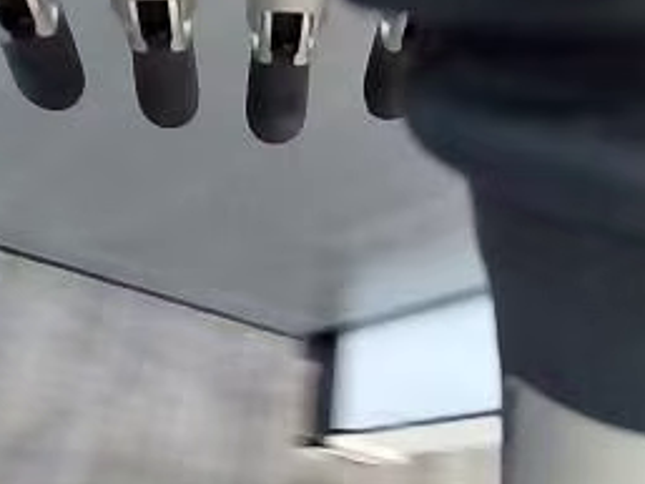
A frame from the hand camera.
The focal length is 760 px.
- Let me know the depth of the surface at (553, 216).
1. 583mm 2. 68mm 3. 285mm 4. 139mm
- 2
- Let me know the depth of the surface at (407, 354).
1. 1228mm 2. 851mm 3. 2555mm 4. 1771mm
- 2
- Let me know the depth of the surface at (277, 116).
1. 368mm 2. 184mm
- 2
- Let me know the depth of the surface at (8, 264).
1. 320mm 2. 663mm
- 2
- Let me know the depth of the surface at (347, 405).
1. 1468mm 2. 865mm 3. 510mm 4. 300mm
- 2
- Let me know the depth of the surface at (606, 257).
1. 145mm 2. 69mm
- 2
